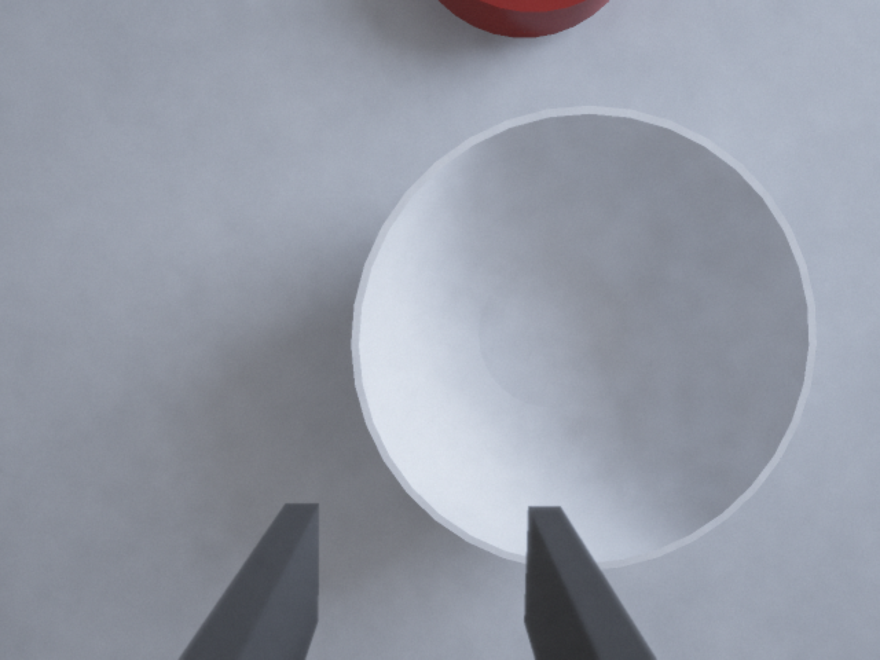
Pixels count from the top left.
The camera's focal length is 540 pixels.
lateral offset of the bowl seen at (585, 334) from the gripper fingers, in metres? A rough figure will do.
Best guess: 0.08 m to the right.
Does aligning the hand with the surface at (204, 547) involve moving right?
no
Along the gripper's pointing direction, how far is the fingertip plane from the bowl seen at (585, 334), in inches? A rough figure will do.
Around 7 in forward.
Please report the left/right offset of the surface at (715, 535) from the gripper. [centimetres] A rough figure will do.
15 cm to the right or so.
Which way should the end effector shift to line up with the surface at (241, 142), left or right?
Left, I think.
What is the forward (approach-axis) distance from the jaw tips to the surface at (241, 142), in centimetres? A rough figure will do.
It's 17 cm.
